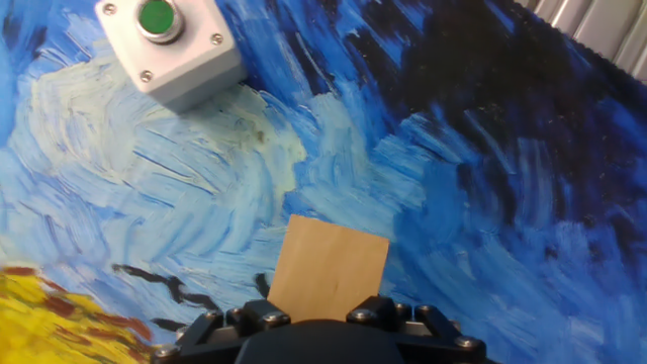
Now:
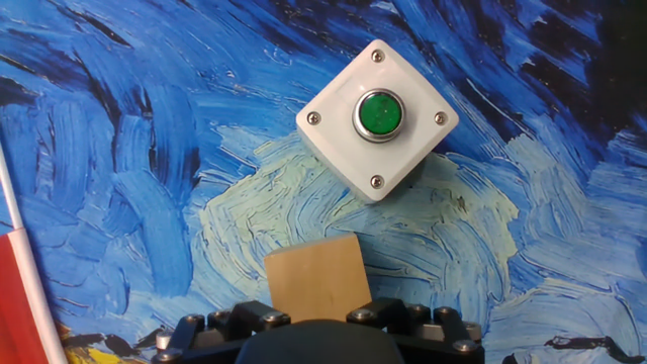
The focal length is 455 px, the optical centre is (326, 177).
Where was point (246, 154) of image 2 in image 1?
[86, 43]
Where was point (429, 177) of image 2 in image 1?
[239, 107]
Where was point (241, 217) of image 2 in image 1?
[65, 96]
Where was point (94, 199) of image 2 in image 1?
out of view
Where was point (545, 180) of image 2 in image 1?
[337, 136]
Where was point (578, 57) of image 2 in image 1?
[400, 40]
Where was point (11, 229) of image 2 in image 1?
out of view
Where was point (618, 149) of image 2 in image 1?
[408, 128]
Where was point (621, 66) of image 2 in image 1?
[434, 57]
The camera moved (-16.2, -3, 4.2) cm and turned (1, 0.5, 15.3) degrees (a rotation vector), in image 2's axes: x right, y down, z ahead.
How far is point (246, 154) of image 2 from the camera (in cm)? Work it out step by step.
Match in image 1: (86, 43)
Lens distortion: small
Without the rotation = (86, 43) rotated by (-1, -0.5, -15.3) degrees = (56, 119)
Shift in x = 56 − 246 = -190 px
Pixels from centre = 56 − 326 = -270 px
Depth = (focal length × move right − pixels from centre × move ahead) ÷ shift = (455 × (-16.2) − (-270) × 4.2) ÷ (-190) = (-7371 − (-1134)) ÷ (-190) = -6237 ÷ (-190) = 32.8 cm
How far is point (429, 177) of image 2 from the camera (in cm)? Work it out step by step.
Match in image 1: (239, 107)
Lens distortion: small
Without the rotation = (239, 107) rotated by (-1, -0.5, -15.3) degrees = (221, 141)
Shift in x = 221 − 429 = -208 px
Pixels from centre = 221 − 326 = -105 px
Depth = (focal length × move right − pixels from centre × move ahead) ÷ shift = (455 × (-16.2) − (-105) × 4.2) ÷ (-208) = (-7371 − (-441)) ÷ (-208) = -6930 ÷ (-208) = 33.3 cm
